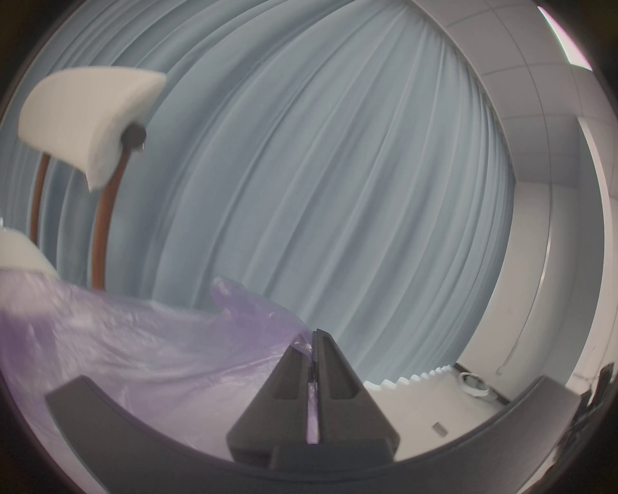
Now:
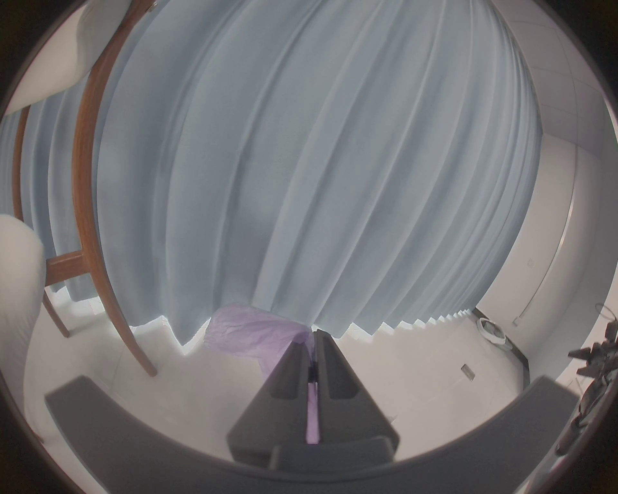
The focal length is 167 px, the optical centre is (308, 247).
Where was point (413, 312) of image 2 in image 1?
[382, 370]
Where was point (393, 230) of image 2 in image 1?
[344, 301]
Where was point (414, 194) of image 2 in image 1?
[362, 270]
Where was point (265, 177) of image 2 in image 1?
[232, 258]
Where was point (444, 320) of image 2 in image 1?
[418, 378]
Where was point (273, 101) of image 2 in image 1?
[243, 198]
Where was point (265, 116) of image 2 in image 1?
[236, 209]
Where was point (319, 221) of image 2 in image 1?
[276, 292]
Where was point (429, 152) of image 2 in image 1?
[377, 233]
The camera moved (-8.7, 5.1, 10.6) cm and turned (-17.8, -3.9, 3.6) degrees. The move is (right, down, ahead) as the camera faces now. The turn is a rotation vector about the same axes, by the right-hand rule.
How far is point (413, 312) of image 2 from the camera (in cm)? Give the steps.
Match in image 1: (382, 370)
Lens distortion: too large to triangulate
Depth ~ 86.0 cm
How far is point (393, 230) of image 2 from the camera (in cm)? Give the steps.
Match in image 1: (344, 301)
Lens distortion: too large to triangulate
Depth ~ 46.6 cm
